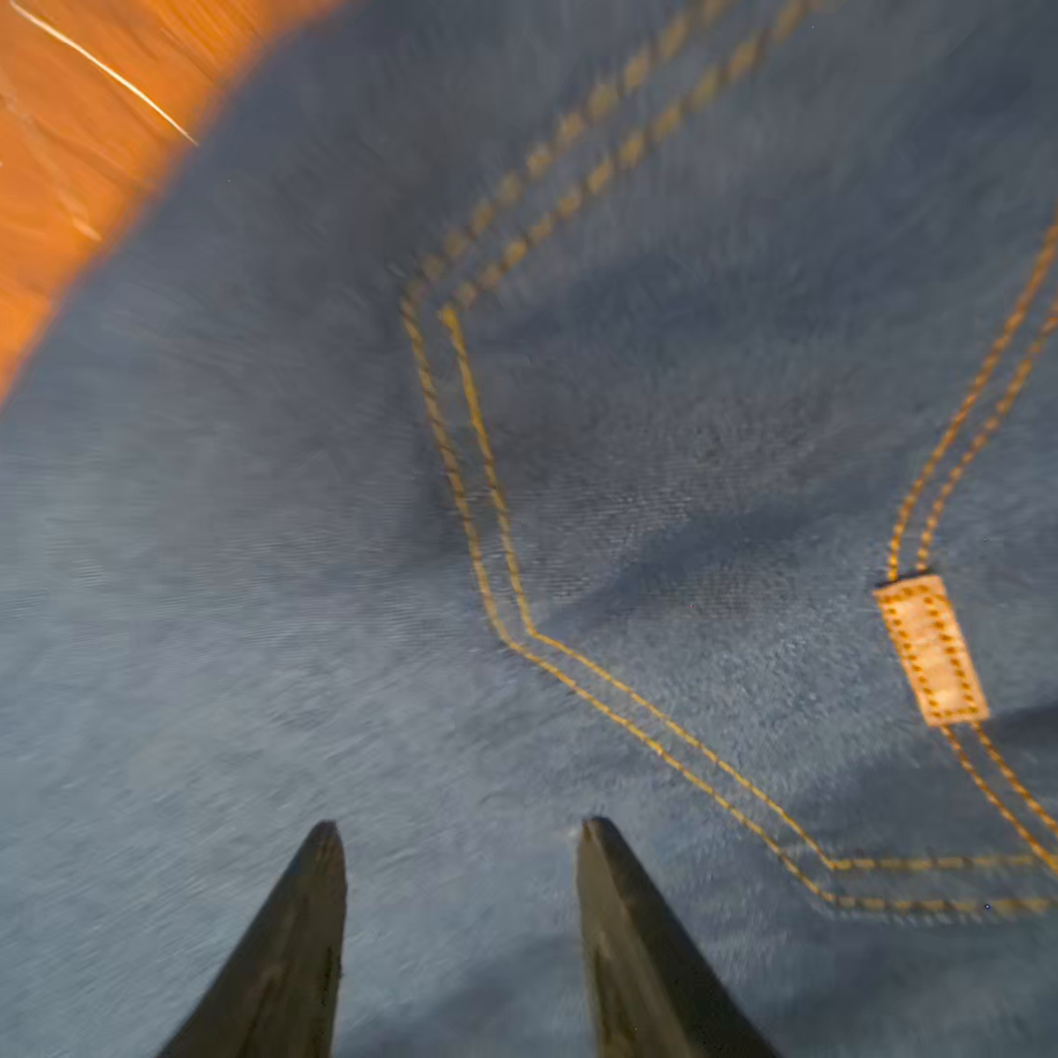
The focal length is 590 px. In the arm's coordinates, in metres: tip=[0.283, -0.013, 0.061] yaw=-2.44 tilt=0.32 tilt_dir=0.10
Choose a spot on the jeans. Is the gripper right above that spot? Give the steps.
Jeans: pixel (417, 531)
Spot straight below the gripper: (501, 709)
Error right in the image ≈ -0.019 m
Error up in the image ≈ 0.036 m
Image right, in the arm's axes = (cos(yaw), sin(yaw)) = (cos(-2.44), sin(-2.44)) = (-0.764, -0.645)
Image up, in the arm's axes = (-sin(yaw), cos(yaw)) = (0.645, -0.764)
Move = error right · image right + error up · image up = -0.019 · (-0.764, -0.645) + 0.036 · (0.645, -0.764) = (0.038, -0.015) m
Goal = tip + move = (0.283, -0.013) + (0.038, -0.015) = (0.321, -0.028) m
Distance to move = √(0.038² + (-0.015)²) = 0.041 m
Lined up (within 0.02 m)? 0.041 ≥ 0.02, so no
